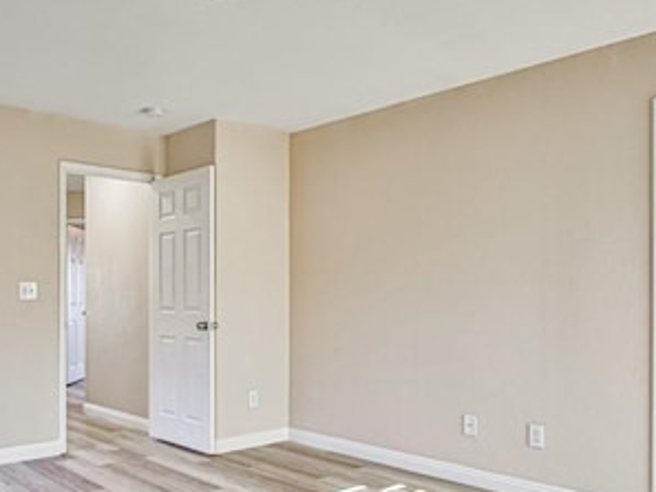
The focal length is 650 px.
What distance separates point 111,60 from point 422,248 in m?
2.22

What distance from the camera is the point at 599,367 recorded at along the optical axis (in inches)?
141

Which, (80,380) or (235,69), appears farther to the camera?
(80,380)

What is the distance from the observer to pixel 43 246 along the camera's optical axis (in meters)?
4.34

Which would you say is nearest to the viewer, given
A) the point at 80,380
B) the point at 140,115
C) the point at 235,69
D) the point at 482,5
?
the point at 482,5

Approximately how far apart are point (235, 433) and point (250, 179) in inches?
75.2

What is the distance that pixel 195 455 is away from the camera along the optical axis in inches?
175

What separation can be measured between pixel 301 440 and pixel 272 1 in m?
3.26

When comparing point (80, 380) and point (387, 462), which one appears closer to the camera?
point (387, 462)

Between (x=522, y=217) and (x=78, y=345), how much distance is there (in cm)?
652

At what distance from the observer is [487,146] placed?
13.5ft

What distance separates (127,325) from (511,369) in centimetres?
334

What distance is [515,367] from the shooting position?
389cm

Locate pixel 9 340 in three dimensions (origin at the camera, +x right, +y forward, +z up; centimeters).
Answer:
(-217, 412, -65)

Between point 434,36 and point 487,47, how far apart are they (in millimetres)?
344

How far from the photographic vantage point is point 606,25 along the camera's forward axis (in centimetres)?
342

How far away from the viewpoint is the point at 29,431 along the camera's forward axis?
417cm

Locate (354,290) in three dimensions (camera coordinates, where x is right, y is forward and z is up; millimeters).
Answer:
(164, 4691, -327)

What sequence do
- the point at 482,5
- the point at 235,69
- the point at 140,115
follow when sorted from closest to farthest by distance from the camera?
the point at 482,5, the point at 235,69, the point at 140,115

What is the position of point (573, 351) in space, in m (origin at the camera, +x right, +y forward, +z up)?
(1.28, 3.69, -0.59)

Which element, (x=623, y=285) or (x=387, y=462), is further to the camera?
(x=387, y=462)

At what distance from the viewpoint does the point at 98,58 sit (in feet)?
11.3

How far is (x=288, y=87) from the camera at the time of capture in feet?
13.5
